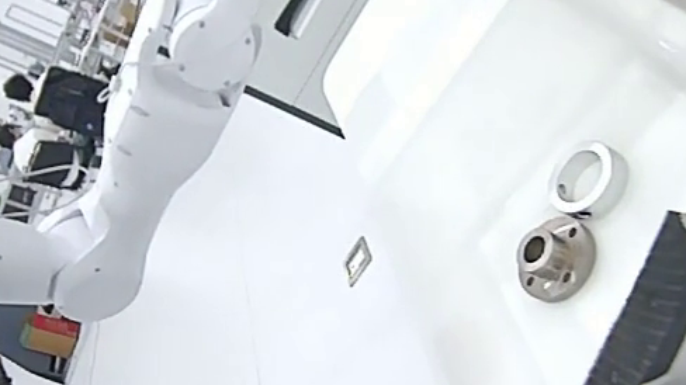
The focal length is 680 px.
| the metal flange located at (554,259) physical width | 0.06 m. |
